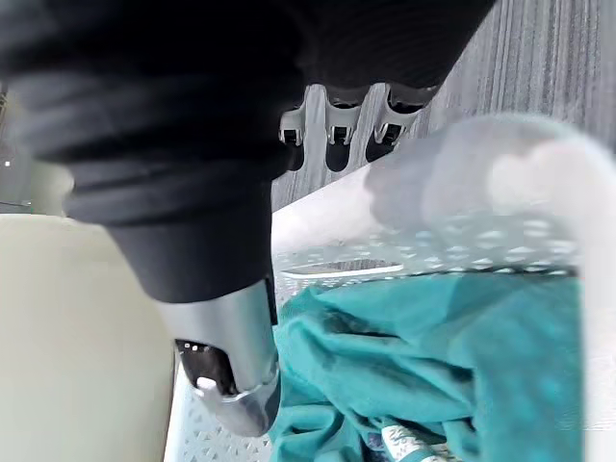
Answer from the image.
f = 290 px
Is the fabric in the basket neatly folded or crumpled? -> The fabric is crumpled rather than neatly folded.
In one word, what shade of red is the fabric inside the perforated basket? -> Teal
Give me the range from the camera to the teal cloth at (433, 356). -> Roughly 130 mm
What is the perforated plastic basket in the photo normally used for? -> It is normally used for holding or carrying items such as laundry.
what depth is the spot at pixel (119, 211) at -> Roughly 48 mm
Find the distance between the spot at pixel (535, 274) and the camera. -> Roughly 113 mm
